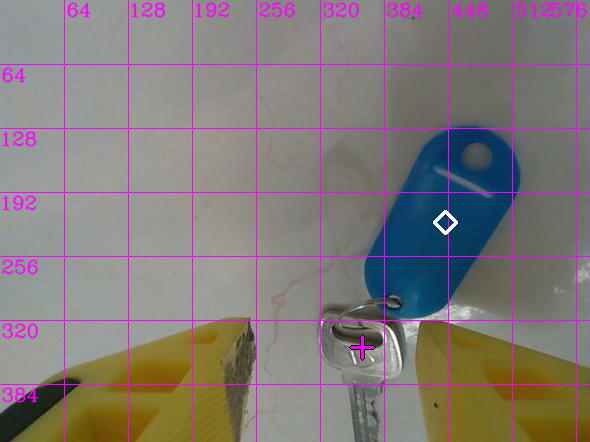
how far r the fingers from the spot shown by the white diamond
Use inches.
1.4
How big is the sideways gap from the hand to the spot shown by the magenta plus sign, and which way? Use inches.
right 0.3
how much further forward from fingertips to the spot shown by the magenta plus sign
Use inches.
0.5
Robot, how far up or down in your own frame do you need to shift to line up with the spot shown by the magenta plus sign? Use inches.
down 0.7
